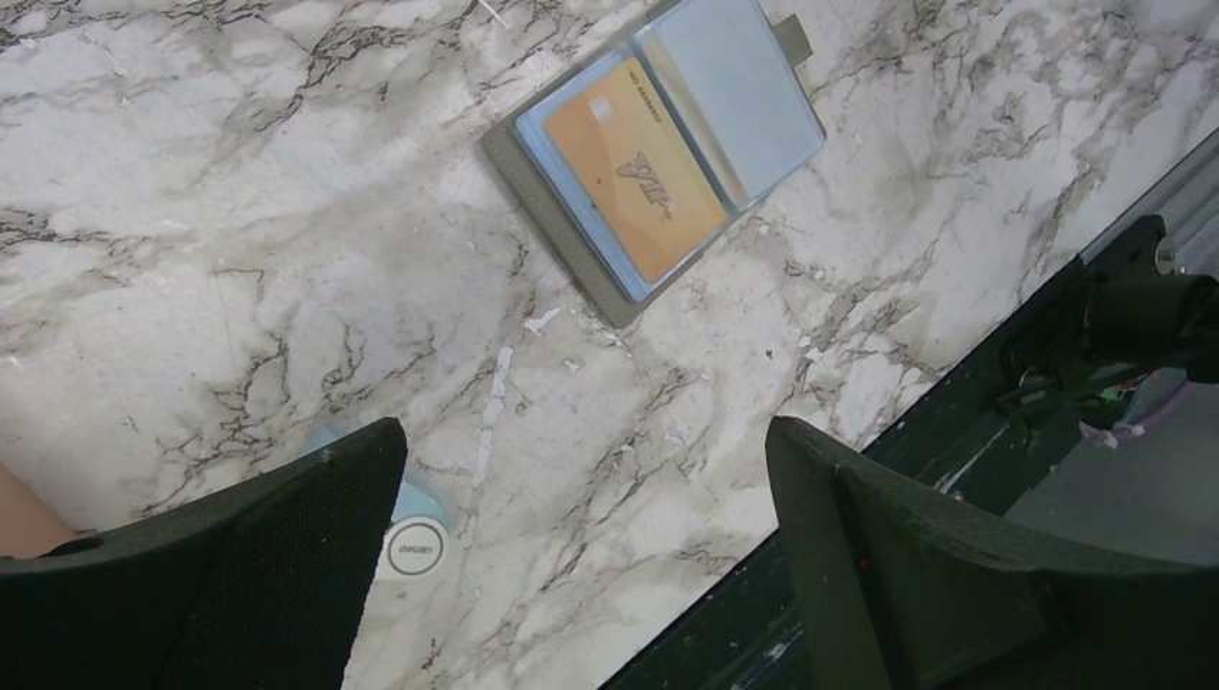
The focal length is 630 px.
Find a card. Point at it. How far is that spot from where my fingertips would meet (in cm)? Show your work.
Where the fingertips would meet: pixel (584, 430), depth ≈ 14.9 cm
Card: pixel (611, 130), depth ≈ 26.9 cm
Ahead = object depth - fingertip depth = 26.9 - 14.9 = 12.0 cm
Right of the fingertips ≈ 0.6 cm
Down from the fingertips ≈ -11.5 cm
Straight-line distance = √(ahead² + right² + down²) = √(12.0² + 0.6² + (-11.5)²) = 16.6 cm
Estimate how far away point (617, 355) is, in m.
0.297
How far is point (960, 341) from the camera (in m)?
0.403
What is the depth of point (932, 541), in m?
0.076
